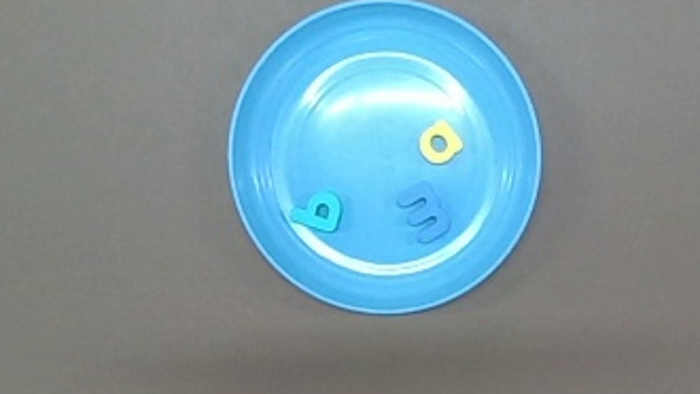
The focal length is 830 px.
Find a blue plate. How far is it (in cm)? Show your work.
Pixel: (382, 132)
Edges: (385, 1), (385, 312)
Apparent span = 312 − 1 = 311 px
Actual span ≈ 19.7 cm
Depth = focal length × actual span / apparent span = 830 × 19.7 / 311 = 52.6 cm
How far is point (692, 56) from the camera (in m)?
0.538
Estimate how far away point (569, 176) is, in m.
0.549
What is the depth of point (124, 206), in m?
0.546
